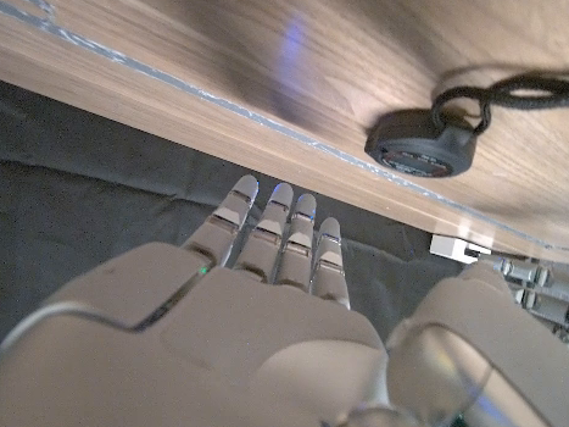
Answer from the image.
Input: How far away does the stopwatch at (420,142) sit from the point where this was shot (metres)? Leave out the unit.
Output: 0.132
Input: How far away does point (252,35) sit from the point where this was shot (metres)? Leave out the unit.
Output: 0.130
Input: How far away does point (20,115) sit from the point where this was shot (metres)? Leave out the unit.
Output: 0.404
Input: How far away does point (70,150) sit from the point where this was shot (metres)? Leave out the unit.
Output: 0.420
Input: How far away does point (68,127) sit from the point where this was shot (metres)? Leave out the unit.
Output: 0.418
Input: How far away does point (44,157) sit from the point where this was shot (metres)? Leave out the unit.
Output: 0.412
